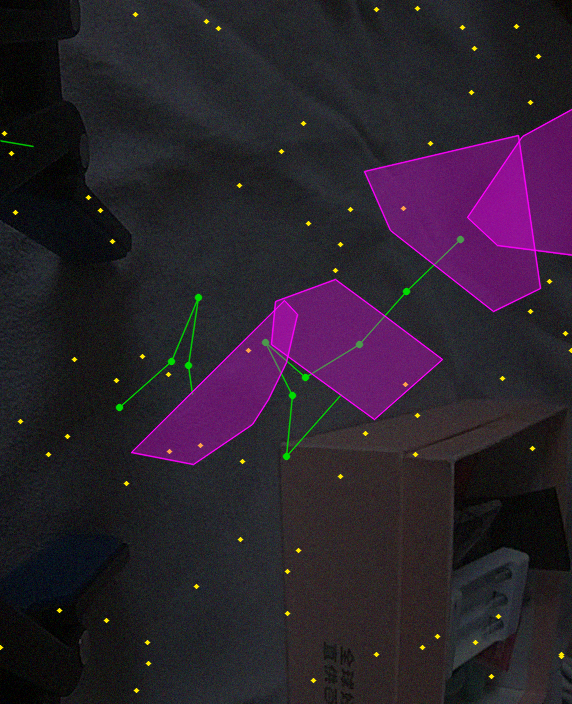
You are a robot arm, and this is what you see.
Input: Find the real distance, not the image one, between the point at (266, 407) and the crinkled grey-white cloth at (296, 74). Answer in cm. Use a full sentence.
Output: The distance from the point at (266, 407) to the crinkled grey-white cloth at (296, 74) is 13.7 centimeters.
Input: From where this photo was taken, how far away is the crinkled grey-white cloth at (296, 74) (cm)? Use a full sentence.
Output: Measured from the camera, the crinkled grey-white cloth at (296, 74) is 24.2 centimeters away.
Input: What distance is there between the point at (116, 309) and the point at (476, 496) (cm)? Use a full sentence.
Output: distance from the point at (116, 309) to the point at (476, 496) is roughly 27.1 centimeters
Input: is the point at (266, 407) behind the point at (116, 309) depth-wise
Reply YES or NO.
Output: YES
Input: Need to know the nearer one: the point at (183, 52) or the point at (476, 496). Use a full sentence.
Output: Checking the point at (183, 52) against the point at (476, 496), the one with less depth is the point at (183, 52).
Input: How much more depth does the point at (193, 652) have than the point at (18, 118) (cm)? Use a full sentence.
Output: From the camera, the point at (193, 652) is more distant than the point at (18, 118) by 10.2 centimeters.
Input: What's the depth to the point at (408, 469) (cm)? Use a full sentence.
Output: The camera sees the point at (408, 469) at a depth of 19.3 centimeters.
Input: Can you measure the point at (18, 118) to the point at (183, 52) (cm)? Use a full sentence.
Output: The distance from the point at (18, 118) to the point at (183, 52) is 12.9 centimeters.
